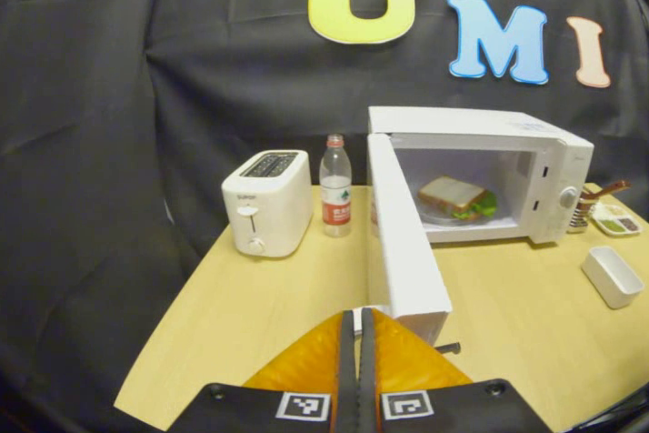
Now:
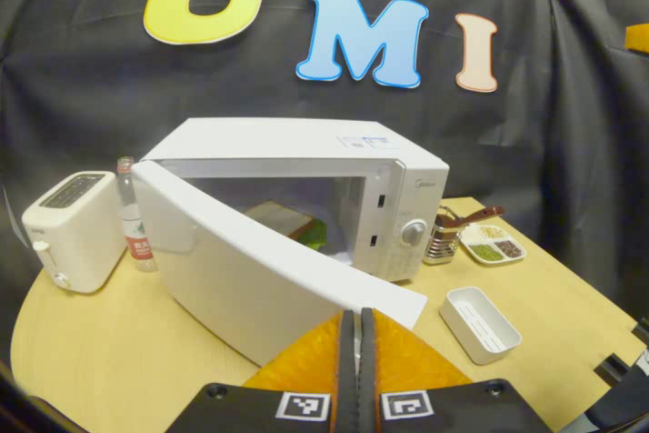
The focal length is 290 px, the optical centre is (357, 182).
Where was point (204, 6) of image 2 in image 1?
[364, 11]
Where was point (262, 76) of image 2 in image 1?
[421, 73]
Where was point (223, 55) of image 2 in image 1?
[386, 53]
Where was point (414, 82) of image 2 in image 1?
[544, 79]
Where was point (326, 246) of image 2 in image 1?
[496, 211]
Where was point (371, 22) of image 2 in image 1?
[503, 27]
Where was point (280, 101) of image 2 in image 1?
[439, 95]
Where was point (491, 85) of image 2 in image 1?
[605, 81]
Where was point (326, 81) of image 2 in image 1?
[474, 78]
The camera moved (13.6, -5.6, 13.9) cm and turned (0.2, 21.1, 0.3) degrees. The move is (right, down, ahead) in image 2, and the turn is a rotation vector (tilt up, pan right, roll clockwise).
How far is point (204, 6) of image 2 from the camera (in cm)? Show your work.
Same point in image 1: (364, 11)
Lens distortion: too large to triangulate
Estimated depth ≈ 50.9 cm
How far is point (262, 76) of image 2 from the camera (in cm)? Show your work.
Same point in image 1: (421, 73)
Lens distortion: too large to triangulate
Estimated depth ≈ 64.1 cm
